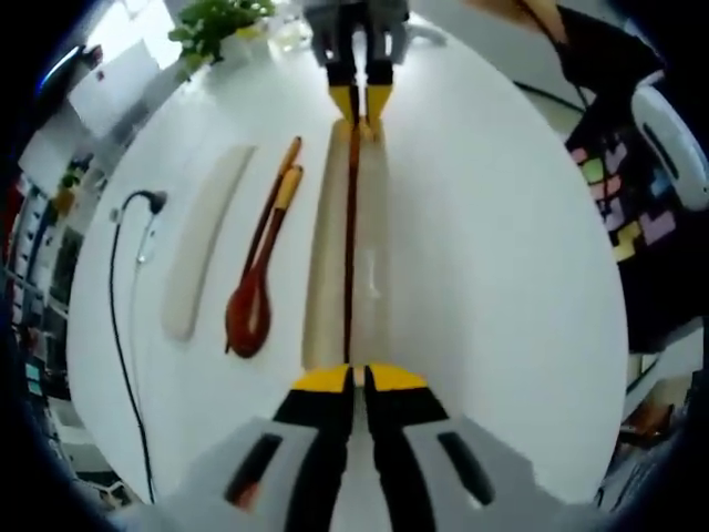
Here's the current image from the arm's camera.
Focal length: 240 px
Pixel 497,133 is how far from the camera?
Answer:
0.212 meters
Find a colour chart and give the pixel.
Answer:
No colour chart visible
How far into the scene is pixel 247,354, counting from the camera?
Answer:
0.151 meters
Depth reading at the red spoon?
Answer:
0.155 meters
